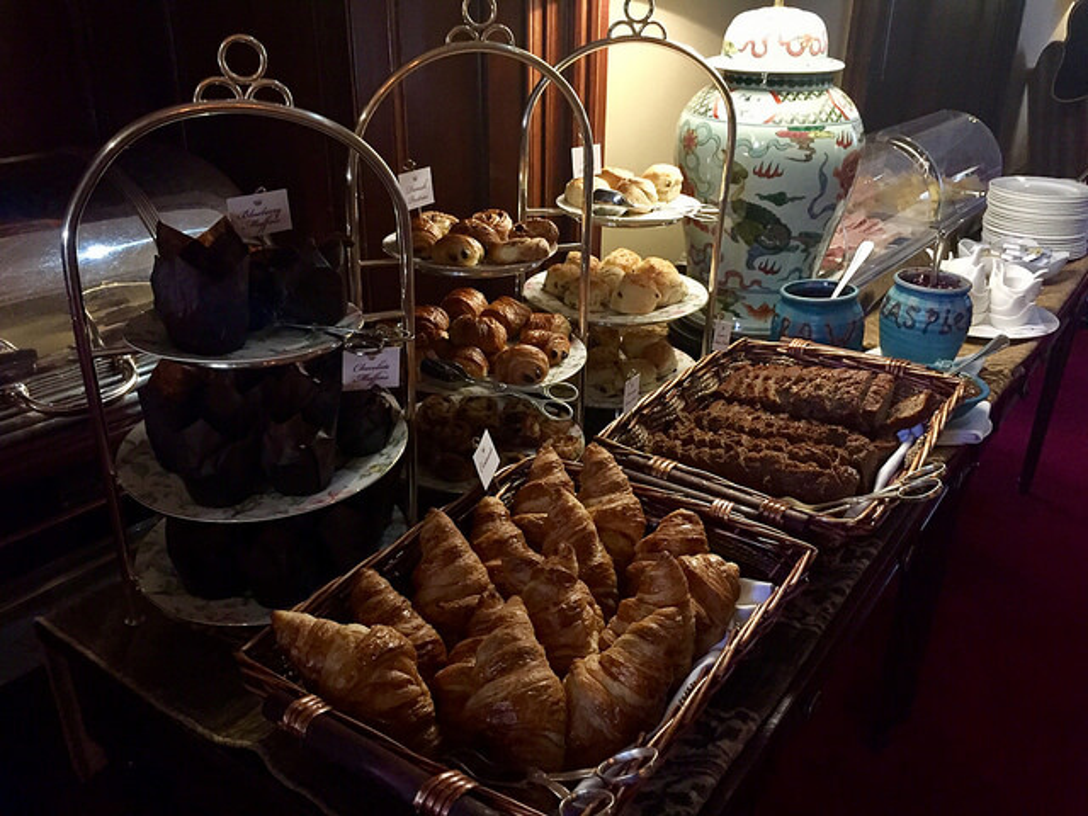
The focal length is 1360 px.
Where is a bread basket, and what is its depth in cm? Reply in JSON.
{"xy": [767, 505], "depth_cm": 132.2}
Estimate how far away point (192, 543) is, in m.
1.21
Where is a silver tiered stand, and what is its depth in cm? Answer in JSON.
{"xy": [199, 111], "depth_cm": 110.9}
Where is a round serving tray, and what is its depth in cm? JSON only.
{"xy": [254, 505], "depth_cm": 117.0}
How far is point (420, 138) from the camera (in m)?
1.81
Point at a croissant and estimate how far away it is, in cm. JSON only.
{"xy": [517, 697], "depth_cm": 102.5}
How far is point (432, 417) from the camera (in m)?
1.51
